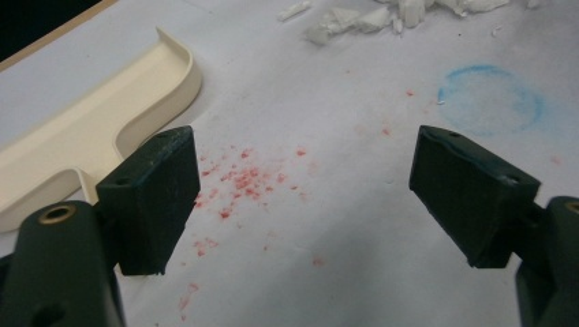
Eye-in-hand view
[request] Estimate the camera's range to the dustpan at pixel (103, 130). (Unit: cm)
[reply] 21.3 cm
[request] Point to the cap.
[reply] not in the image
